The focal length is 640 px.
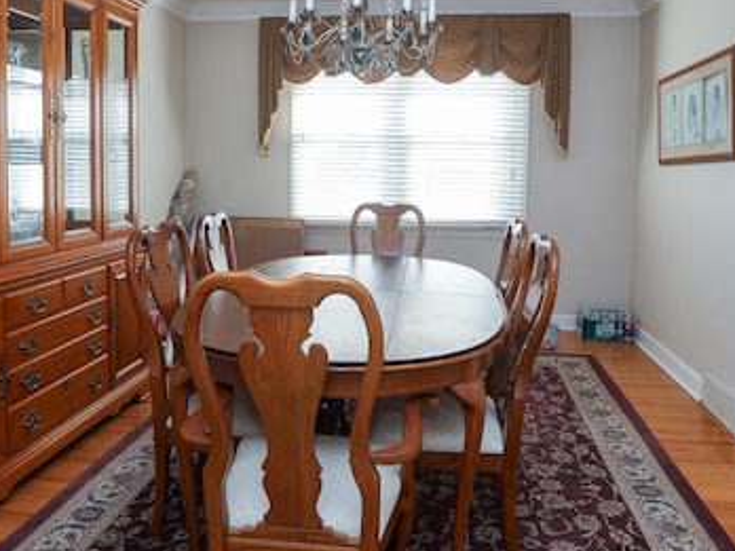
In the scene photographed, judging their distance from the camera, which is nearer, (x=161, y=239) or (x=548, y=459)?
(x=161, y=239)

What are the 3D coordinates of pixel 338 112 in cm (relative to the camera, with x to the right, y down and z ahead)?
(-21, -123, 469)

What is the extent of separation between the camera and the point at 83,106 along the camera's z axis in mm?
2788

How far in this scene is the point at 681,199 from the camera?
366 centimetres

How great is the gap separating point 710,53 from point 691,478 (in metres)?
2.11

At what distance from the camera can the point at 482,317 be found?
210 centimetres

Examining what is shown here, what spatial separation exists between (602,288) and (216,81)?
3.29 m

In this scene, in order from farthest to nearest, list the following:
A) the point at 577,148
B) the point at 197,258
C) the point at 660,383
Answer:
1. the point at 577,148
2. the point at 660,383
3. the point at 197,258

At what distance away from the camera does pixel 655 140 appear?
13.3 feet

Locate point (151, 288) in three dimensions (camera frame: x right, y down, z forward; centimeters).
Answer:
(-66, 3, 200)

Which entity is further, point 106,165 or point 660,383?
point 660,383

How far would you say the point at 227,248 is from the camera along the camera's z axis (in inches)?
119

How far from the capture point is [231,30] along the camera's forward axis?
4680mm

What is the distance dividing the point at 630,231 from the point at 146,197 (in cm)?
344

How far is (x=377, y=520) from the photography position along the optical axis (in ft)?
4.91

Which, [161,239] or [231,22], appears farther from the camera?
[231,22]

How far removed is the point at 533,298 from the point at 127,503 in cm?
164

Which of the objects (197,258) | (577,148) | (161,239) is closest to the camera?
(161,239)

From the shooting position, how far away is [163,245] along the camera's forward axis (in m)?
2.15

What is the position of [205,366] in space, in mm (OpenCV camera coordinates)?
(-351, 192, 1437)

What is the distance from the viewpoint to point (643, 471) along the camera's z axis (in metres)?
2.65

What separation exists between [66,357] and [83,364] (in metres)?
0.14

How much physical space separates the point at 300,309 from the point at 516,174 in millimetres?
3639
